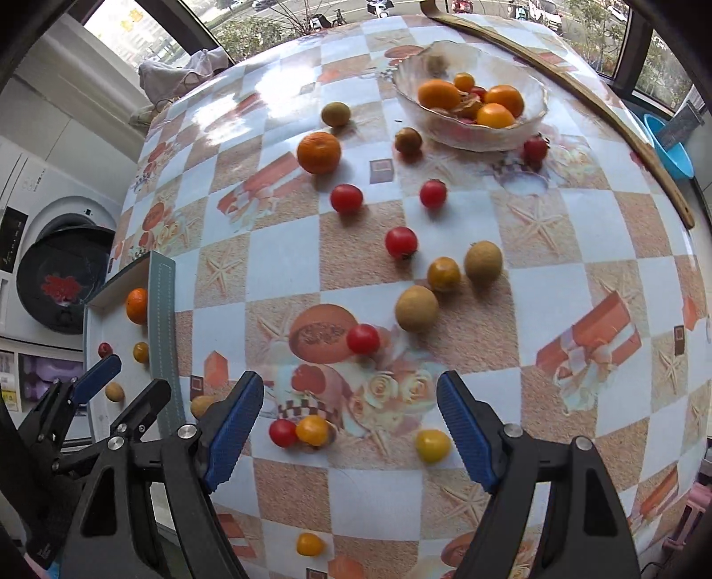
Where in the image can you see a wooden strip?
(579,89)

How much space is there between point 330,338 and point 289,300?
0.043 meters

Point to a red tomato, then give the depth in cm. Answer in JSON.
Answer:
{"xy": [282, 432], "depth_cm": 16.6}

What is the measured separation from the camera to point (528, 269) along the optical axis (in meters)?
0.154

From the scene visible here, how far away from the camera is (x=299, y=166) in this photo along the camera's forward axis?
0.224 metres

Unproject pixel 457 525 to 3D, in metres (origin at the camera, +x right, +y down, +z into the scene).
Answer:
(0.075, 0.154, 0.133)

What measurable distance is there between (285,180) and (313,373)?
16.9cm

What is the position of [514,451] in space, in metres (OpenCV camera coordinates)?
(0.048, 0.043, 0.061)

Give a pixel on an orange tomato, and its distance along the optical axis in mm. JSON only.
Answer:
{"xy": [313, 430], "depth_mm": 160}

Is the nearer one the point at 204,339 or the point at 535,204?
the point at 535,204

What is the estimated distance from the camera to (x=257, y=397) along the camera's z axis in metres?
0.104

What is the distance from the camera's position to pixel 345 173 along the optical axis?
208mm

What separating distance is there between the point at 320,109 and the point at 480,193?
0.188 meters

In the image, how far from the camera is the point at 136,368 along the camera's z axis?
9.41 inches

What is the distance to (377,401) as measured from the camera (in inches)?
6.62

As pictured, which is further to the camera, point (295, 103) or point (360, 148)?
point (295, 103)

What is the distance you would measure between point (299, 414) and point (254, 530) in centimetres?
13.4

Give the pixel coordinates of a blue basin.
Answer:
[671,151]

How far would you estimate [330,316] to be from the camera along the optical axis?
188mm

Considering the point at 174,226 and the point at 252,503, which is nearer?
the point at 252,503

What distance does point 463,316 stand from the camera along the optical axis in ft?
0.534
